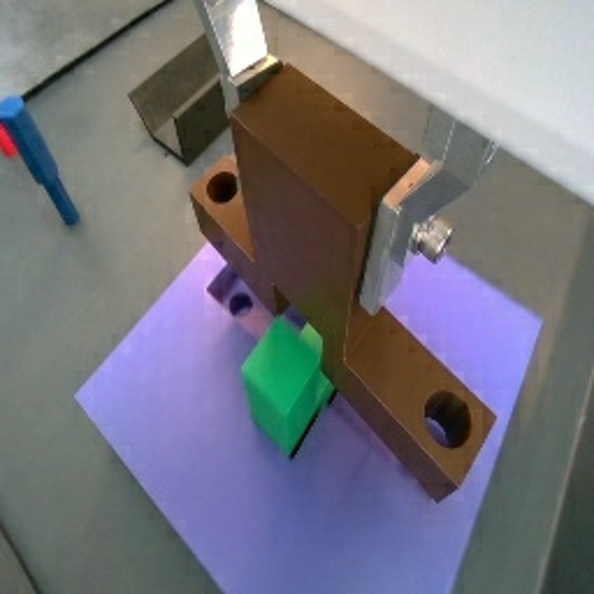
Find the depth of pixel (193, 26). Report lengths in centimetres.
53.0 centimetres

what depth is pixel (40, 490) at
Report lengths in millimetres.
262 millimetres

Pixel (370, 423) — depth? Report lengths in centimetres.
19.4 centimetres

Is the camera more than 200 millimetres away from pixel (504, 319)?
yep

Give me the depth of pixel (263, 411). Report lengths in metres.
0.202 metres

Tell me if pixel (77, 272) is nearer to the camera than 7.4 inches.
nope

